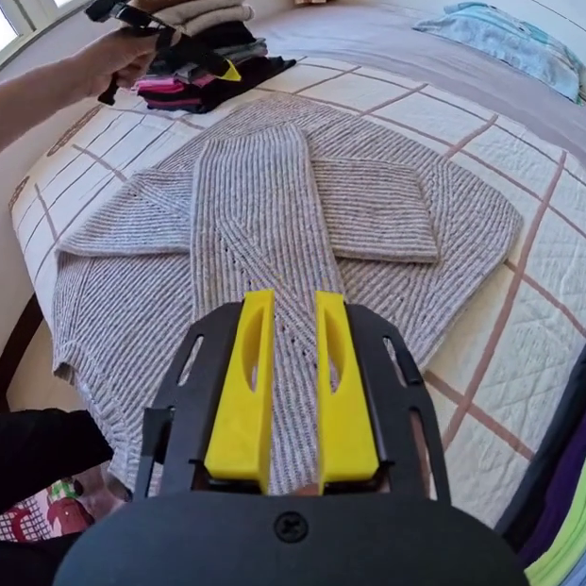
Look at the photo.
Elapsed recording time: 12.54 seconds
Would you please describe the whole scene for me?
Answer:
A grey ribbed knit garment is spread out with its sleeves folded across it, and a black gripper with yellow fingers is in front of it. A hand at the upper left holds another black and yellow device near a stack of folded clothes. More fabric is visible at the right side, including dark, purple and lime green pieces.
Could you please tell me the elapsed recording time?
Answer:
12.54 seconds
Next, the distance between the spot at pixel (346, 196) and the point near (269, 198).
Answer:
9.2 centimetres
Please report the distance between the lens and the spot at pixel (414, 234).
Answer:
26.7 centimetres
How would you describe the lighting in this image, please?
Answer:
Bright, with daylight from a window.
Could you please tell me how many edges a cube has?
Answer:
A cube has 12 edges.
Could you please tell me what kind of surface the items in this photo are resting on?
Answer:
They are resting on a bed with a cream, quilted cover patterned with brownish lines.
